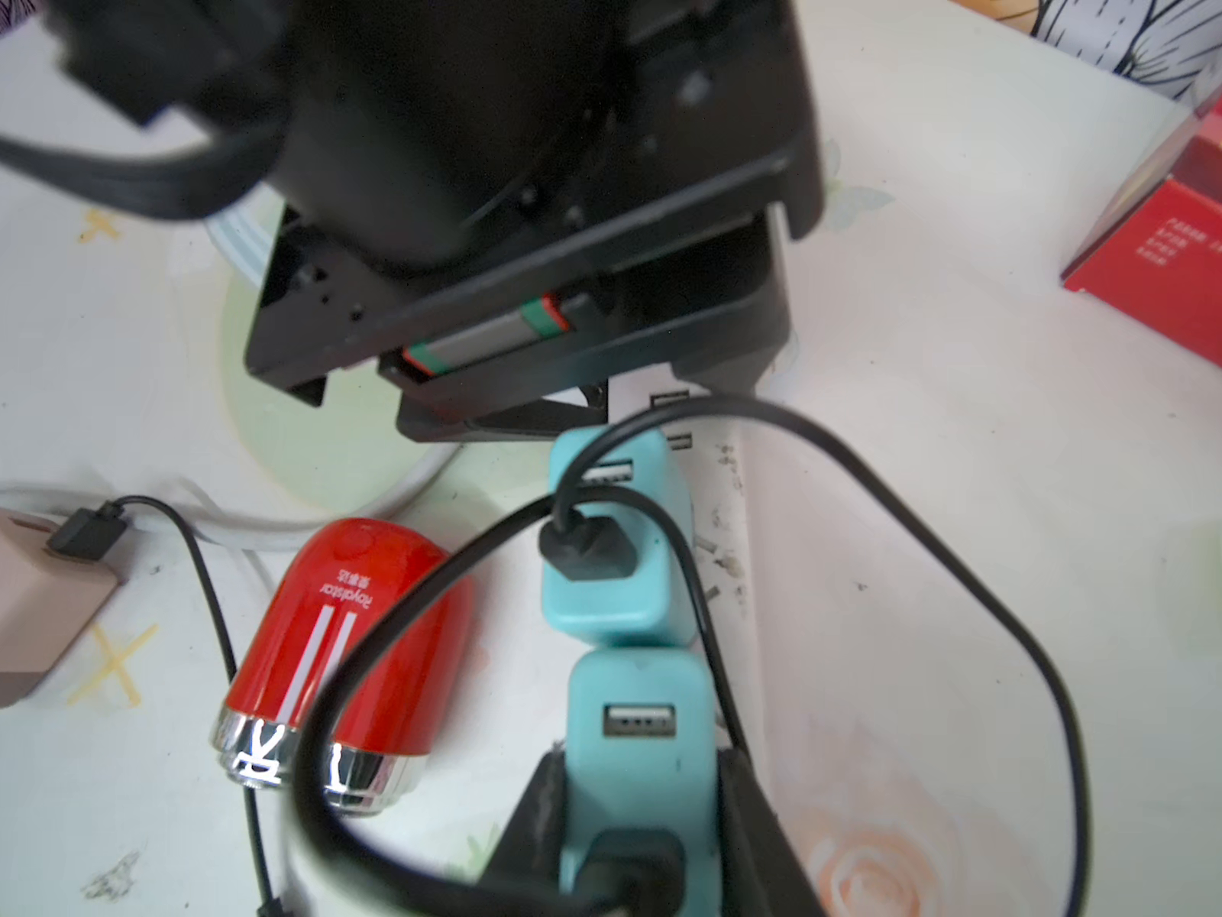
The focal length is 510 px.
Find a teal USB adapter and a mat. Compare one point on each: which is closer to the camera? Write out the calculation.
Teal USB adapter: pixel (639, 714), depth ≈ 8.3 cm
Mat: pixel (913, 754), depth ≈ 15.0 cm
Comparison: 8.3 < 15.0
Closer to the camera: teal USB adapter
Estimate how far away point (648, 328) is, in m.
0.084
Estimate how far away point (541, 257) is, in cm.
7.2
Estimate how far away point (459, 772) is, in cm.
15.4
